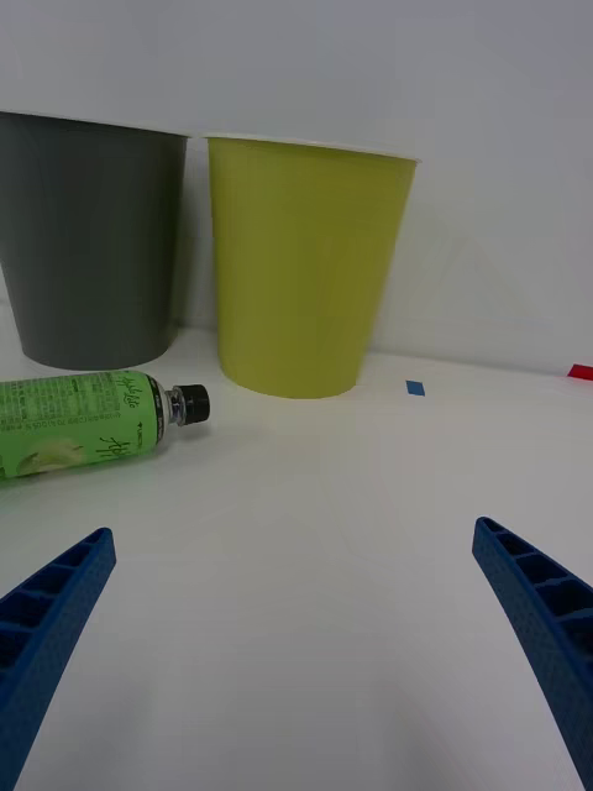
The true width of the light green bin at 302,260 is 16.5 cm.
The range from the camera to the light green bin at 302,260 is 41.9 cm.
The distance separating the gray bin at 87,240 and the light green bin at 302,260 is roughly 19.6 cm.
